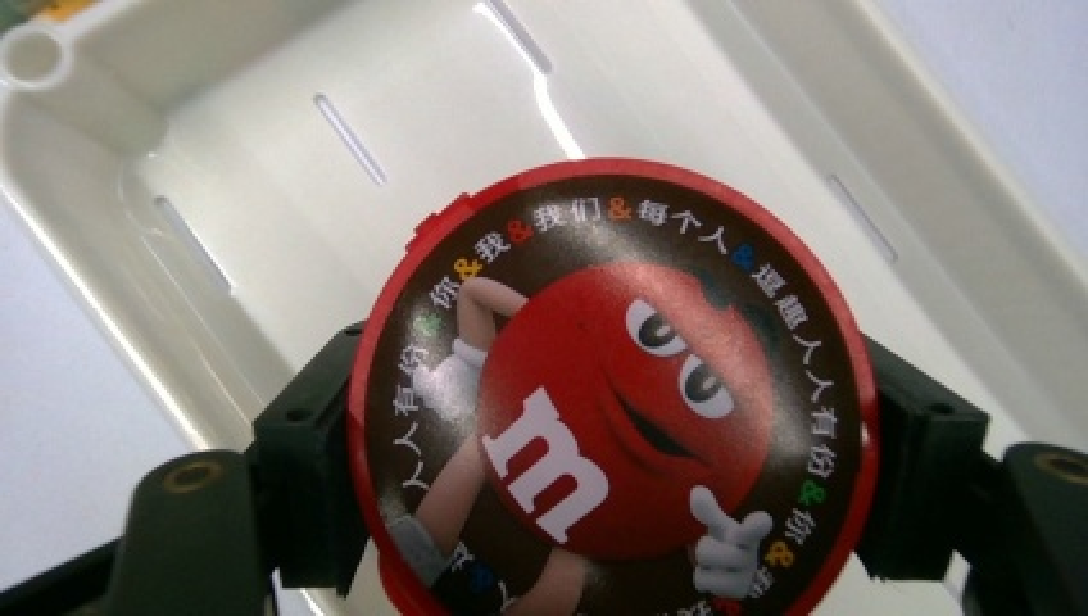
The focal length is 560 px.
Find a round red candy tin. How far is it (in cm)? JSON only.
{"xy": [614, 396], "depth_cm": 5.9}
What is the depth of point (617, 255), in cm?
6.1
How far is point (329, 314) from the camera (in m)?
0.167
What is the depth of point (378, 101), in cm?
17.4
